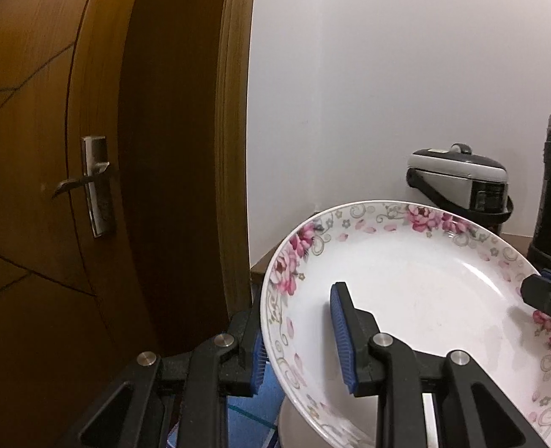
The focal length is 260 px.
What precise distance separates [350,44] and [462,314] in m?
0.737

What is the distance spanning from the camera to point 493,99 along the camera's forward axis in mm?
458

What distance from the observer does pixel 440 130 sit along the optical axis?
557 millimetres

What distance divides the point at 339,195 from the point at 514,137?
567 mm

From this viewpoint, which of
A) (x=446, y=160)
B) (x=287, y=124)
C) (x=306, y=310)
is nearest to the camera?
(x=306, y=310)

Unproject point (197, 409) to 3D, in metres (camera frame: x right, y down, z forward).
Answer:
(-0.021, 0.047, 0.051)

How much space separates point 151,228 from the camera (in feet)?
1.214

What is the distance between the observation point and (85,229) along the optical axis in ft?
1.065

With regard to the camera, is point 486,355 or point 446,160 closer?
point 486,355

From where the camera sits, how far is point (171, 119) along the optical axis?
11.90 inches

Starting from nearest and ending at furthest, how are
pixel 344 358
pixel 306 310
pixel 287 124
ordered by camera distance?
pixel 344 358
pixel 306 310
pixel 287 124

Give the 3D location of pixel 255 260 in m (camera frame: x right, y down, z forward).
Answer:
(-0.033, 0.059, 0.422)

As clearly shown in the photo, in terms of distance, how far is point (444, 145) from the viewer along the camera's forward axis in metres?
0.562

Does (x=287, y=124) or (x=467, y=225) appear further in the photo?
(x=287, y=124)

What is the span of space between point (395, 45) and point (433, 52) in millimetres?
112

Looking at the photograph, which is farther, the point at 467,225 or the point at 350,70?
the point at 350,70

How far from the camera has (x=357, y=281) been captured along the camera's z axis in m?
0.141

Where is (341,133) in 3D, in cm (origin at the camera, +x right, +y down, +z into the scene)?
(17.9, -25.0, 66.9)

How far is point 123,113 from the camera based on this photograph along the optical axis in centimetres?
33.8

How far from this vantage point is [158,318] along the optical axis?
438 millimetres

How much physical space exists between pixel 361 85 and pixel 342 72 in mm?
67

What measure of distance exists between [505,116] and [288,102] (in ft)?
1.988

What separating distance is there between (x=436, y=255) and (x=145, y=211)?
0.379 m
